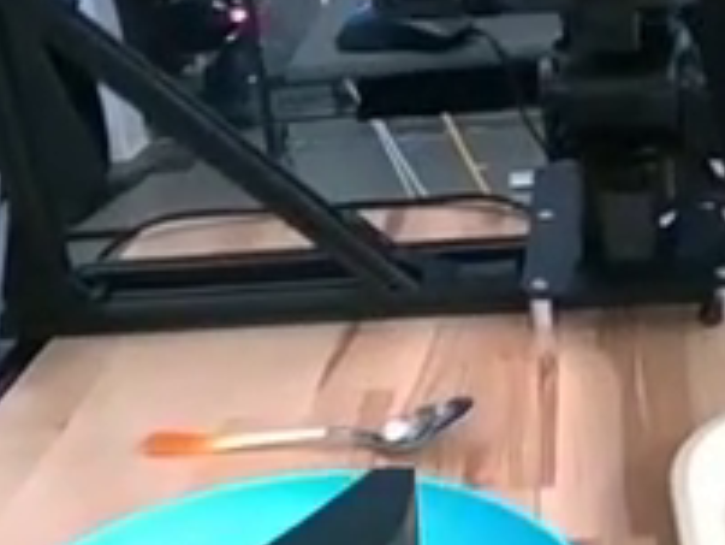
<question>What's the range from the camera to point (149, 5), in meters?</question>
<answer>3.692 m</answer>
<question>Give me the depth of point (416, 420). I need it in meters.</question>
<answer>0.569 m</answer>
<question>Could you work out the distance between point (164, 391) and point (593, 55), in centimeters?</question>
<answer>29.7 cm</answer>
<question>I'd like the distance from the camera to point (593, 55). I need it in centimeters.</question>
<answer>62.2 cm</answer>
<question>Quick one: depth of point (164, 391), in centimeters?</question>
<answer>66.1 cm</answer>
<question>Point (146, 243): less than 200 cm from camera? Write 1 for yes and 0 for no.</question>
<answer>1</answer>
